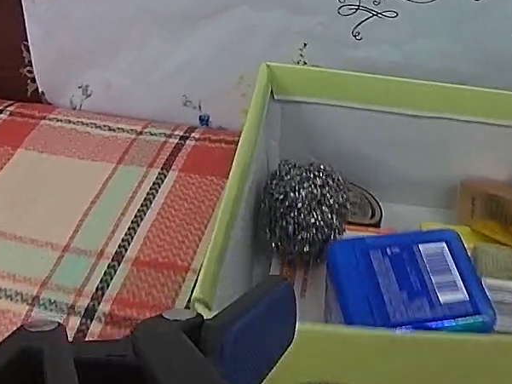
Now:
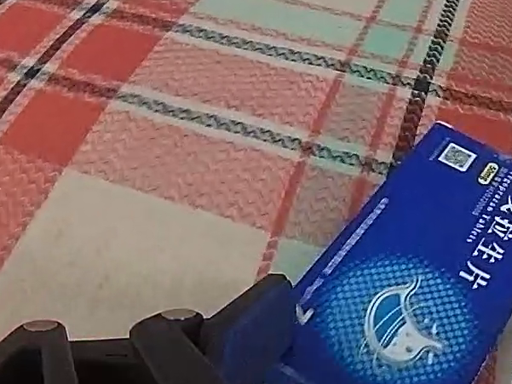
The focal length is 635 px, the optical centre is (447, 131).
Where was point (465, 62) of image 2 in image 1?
[131, 284]
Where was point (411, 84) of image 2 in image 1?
[81, 313]
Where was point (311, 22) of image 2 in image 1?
[20, 257]
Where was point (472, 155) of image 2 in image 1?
out of view
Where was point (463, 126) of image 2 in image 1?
hidden
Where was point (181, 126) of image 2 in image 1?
out of view
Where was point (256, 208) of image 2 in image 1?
out of view
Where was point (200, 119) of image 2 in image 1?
out of view
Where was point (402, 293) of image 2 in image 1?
out of view
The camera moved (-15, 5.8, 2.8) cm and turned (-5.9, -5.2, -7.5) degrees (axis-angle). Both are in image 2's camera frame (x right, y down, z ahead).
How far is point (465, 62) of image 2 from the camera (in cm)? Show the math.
Match in image 1: (131, 284)
Lens distortion: too large to triangulate
Depth by eye ≈ 28.2 cm
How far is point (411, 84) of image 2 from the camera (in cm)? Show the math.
Match in image 1: (81, 313)
Lens distortion: too large to triangulate
Depth by eye ≈ 26.3 cm
